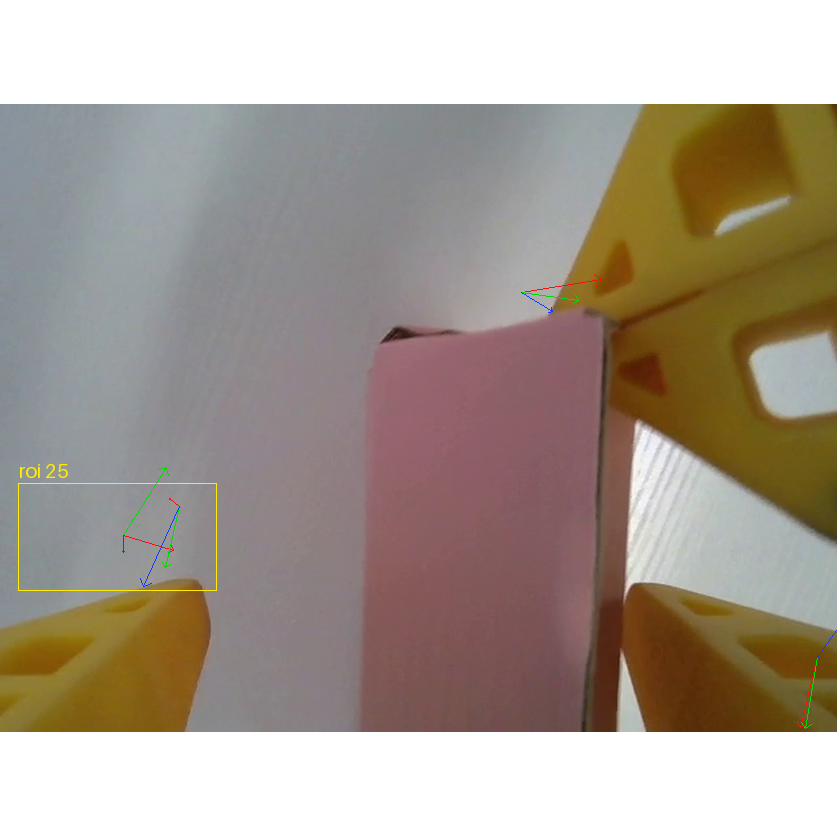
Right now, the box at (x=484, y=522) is 0.03 metres from the gripper tips.
